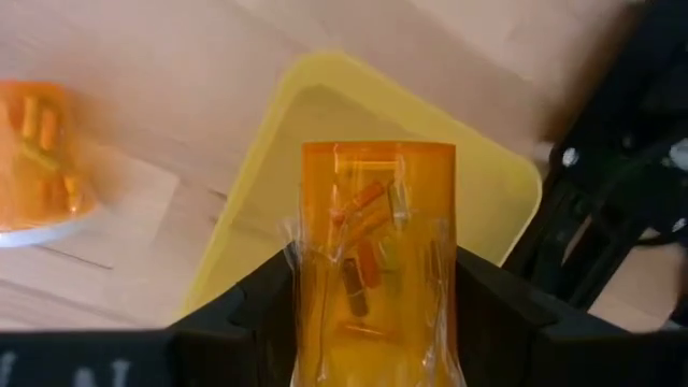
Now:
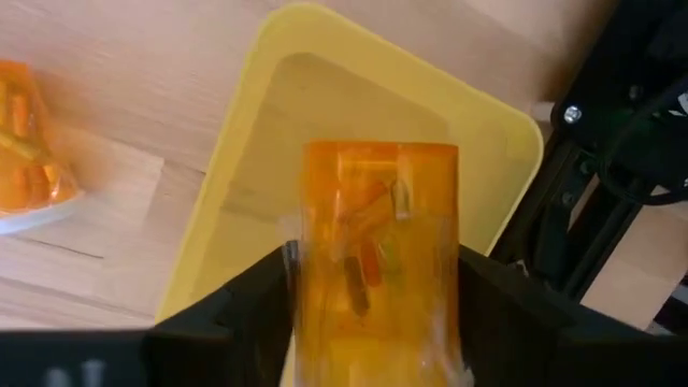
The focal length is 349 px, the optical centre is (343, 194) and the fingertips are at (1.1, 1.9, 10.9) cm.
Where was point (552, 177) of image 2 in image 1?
[548, 215]
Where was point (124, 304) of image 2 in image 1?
[126, 314]
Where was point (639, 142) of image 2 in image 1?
[631, 186]
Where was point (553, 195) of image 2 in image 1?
[548, 233]
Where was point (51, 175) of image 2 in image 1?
[71, 187]
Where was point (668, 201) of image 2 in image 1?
[659, 242]
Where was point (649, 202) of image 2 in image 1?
[641, 242]
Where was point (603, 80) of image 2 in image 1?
[600, 127]
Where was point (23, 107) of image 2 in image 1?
[52, 121]
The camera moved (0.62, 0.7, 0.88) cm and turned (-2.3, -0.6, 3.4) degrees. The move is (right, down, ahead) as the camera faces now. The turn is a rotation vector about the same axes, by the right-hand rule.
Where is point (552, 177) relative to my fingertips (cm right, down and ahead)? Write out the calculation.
Same point in image 1: (548, 215)
Lens distortion: small
With the camera's turn undone = (548, 215) rotated by (2.3, 0.6, -3.4) degrees = (553, 189)
Disparity in y = 189 − 177 = 12 px
Pixels from centre = 189 − 194 = -5 px
Depth = (focal length × move down − pixels from centre × move ahead) ÷ disparity = (349 × 0.7 − (-5) × 0.88) ÷ 12 = (244.3 − (-4.4)) ÷ 12 = 248.7 ÷ 12 = 20.7 cm
Right of the camera = (x − centre x) × depth ÷ focal length = (552 − 343) × 20.7 ÷ 349 = 12.4 cm
Down from the camera = (y − centre y) × depth ÷ focal length = (177 − 194) × 20.7 ÷ 349 = -1.0 cm
From the fingertips = (right, down, depth) − fingertips = (12.4, -1.0, 20.7) − (1.1, 1.9, 10.9) = (11.3, -2.9, 9.8) cm
Between the fingers? no
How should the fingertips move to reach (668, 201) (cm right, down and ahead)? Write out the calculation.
Same point in image 1: (659, 242)
Lens distortion: small
With the camera's turn undone = (659, 242) rotated by (2.3, 0.6, -3.4) degrees = (666, 209)
Disparity in y = 209 − 201 = 8 px, too small to triangulate
Depth by eye ≈ 21.3 cm
Right of the camera ≈ 20.1 cm
Down from the camera ≈ 0.4 cm
From the fingertips = (right, down, depth) − fingertips = (20.1, 0.4, 21.3) − (1.1, 1.9, 10.9) = (19.0, -1.5, 10.4) cm
Between the fingers? no
